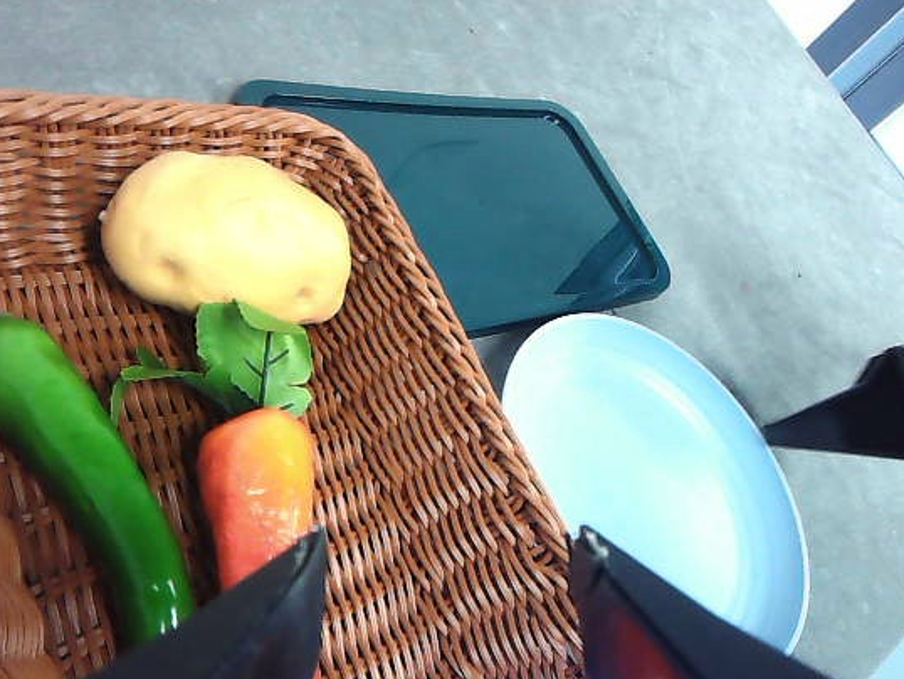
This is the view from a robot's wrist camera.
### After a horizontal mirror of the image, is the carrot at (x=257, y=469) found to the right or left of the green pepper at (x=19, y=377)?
left

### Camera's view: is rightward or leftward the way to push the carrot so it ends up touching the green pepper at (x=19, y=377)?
leftward

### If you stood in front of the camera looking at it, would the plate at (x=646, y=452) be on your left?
yes

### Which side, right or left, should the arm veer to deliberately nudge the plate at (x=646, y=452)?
right

